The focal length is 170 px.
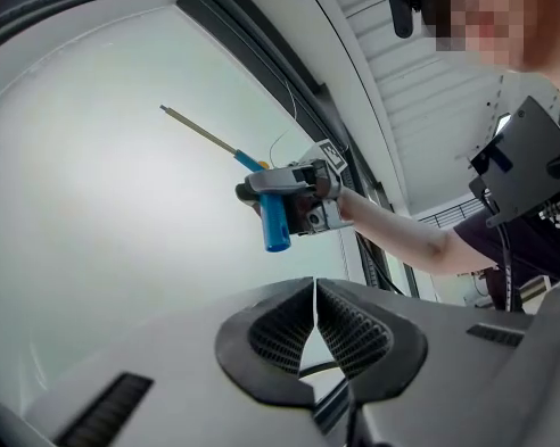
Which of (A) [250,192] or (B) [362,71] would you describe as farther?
(B) [362,71]

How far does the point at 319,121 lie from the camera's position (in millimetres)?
534

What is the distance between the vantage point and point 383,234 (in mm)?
274

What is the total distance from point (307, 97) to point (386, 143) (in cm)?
163.8

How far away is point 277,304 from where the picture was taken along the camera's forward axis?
0.266 feet

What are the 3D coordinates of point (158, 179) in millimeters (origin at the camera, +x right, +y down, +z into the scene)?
(-167, -54, 212)

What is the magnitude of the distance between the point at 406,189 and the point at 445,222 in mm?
2665

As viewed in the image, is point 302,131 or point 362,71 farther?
point 362,71

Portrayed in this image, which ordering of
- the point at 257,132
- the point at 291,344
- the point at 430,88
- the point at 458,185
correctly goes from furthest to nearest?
1. the point at 458,185
2. the point at 430,88
3. the point at 257,132
4. the point at 291,344

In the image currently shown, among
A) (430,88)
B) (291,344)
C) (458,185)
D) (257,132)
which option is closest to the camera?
(291,344)

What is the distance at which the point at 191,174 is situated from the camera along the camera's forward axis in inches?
9.97

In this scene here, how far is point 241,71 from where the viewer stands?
384 millimetres

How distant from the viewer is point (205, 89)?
29.1 cm

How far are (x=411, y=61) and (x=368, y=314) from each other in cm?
194.4

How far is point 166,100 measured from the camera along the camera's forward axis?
226 mm

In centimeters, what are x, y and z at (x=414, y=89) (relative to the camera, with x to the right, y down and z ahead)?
(129.4, -130.5, 103.7)

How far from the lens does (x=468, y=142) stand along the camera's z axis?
147.5 centimetres

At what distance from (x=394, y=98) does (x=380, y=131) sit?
0.394 m

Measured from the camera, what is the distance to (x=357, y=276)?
49.5cm

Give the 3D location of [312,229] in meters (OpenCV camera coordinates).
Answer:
(0.052, 0.010, 0.278)

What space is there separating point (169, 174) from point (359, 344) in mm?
277

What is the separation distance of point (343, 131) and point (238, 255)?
0.816m

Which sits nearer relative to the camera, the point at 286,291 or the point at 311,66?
the point at 286,291
